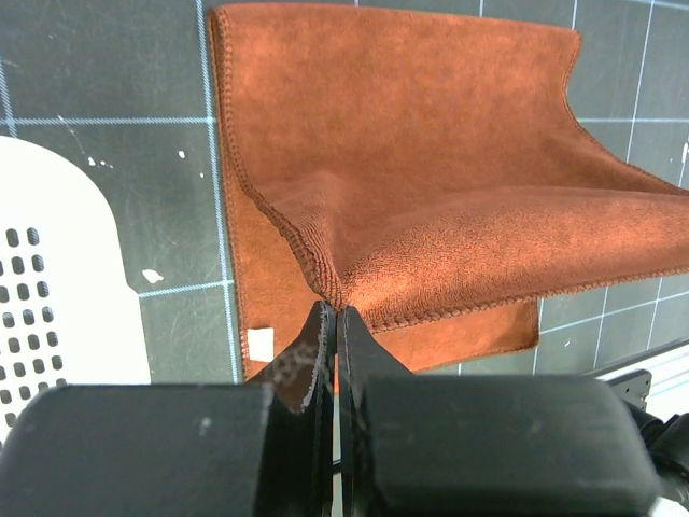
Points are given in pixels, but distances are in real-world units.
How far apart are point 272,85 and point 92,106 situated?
4.20 inches

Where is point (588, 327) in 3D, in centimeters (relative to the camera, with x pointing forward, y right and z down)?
(48.6, 28.1, 7.8)

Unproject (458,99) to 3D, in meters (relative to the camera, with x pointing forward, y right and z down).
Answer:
(0.329, 0.088, -0.126)

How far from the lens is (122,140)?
249mm

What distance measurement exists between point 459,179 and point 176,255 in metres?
0.205

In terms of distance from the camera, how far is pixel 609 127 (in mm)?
420

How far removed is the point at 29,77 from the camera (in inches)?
8.83

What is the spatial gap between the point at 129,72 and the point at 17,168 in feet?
0.345

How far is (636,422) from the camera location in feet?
1.501

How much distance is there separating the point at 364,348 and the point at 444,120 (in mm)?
274

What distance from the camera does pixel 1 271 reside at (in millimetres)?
236

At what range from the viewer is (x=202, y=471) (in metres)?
0.030

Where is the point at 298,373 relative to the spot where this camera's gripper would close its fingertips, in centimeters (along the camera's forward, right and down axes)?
(-6.6, -0.6, 0.4)

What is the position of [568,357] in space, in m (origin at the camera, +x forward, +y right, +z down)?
(0.483, 0.257, 0.111)

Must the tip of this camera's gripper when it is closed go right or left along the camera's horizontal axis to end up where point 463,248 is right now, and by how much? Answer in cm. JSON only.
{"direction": "right", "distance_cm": 5.5}

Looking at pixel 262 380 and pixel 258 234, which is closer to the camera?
pixel 262 380

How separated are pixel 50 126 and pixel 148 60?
66 millimetres

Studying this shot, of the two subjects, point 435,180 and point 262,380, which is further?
point 435,180

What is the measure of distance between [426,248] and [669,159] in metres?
0.457

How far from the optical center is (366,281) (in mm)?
161

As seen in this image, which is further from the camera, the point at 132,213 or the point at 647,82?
the point at 647,82

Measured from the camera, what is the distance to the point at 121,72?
0.791 ft

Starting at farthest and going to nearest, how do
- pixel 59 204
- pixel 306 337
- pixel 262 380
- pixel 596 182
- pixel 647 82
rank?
pixel 647 82, pixel 596 182, pixel 59 204, pixel 306 337, pixel 262 380

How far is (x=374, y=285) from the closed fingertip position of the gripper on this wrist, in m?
0.021

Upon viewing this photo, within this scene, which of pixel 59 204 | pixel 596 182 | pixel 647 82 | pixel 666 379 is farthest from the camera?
pixel 666 379

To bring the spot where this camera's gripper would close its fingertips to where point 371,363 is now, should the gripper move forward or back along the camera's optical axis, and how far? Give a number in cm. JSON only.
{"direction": "back", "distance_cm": 6.0}

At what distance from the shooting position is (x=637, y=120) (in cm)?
43.5
